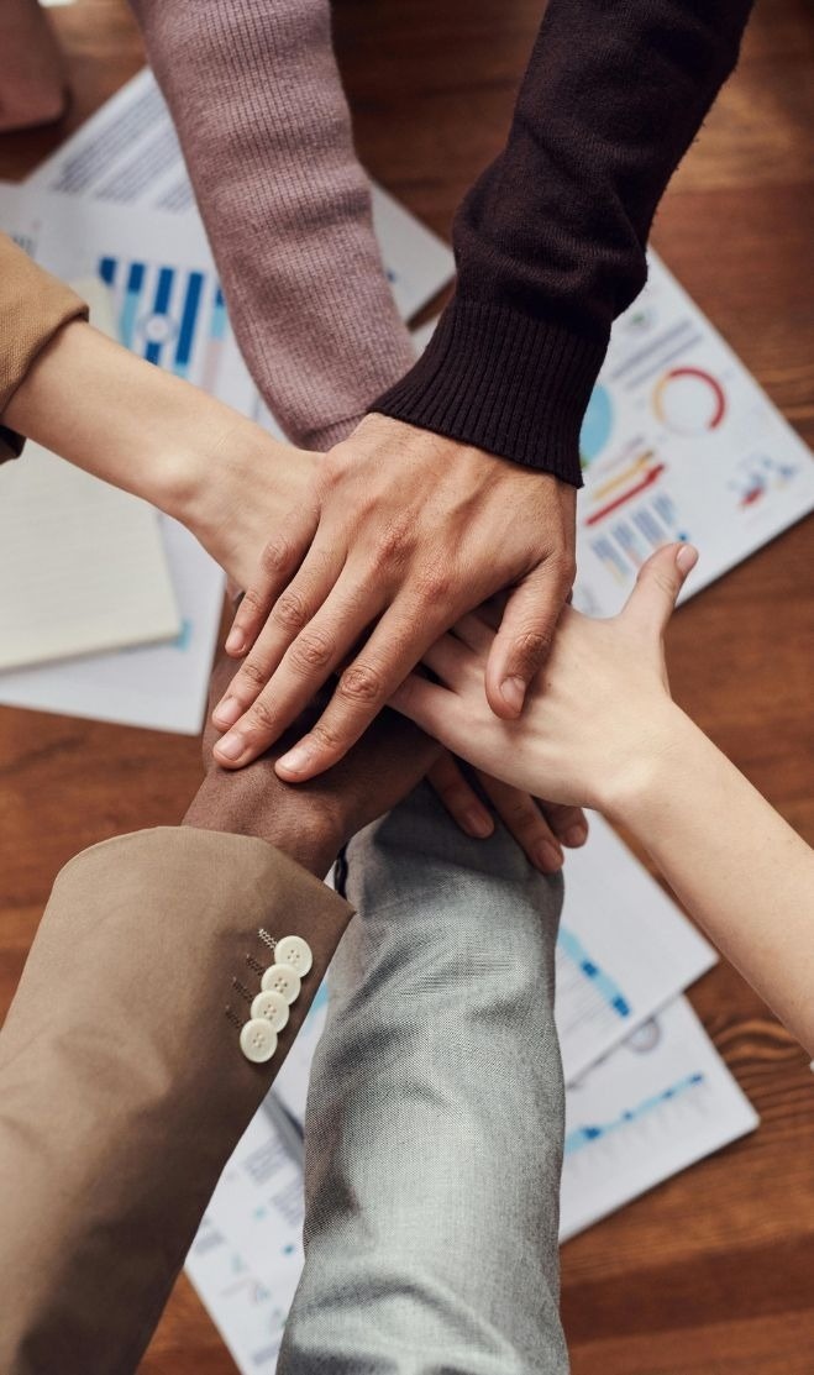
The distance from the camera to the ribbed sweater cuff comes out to 81 centimeters.
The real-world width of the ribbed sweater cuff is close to 8 centimeters.
